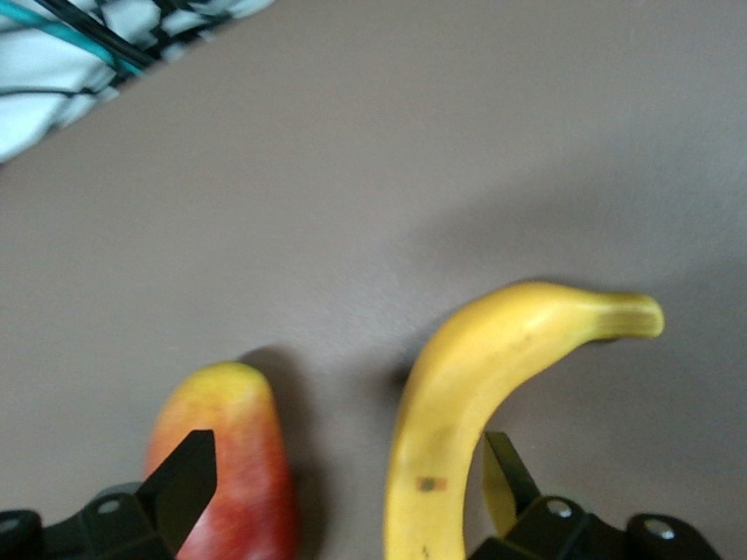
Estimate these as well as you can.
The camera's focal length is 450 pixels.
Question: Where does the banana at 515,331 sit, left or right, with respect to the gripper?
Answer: right

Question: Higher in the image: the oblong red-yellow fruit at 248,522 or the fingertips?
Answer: the fingertips

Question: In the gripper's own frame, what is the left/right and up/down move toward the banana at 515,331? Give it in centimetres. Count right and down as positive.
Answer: (6.2, -4.4)

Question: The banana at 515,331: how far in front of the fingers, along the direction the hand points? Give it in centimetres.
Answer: 1.0

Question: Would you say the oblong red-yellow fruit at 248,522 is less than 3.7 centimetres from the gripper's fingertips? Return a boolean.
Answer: false

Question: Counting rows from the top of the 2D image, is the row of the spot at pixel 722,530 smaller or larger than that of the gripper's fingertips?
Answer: larger

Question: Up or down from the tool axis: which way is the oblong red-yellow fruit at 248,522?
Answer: down

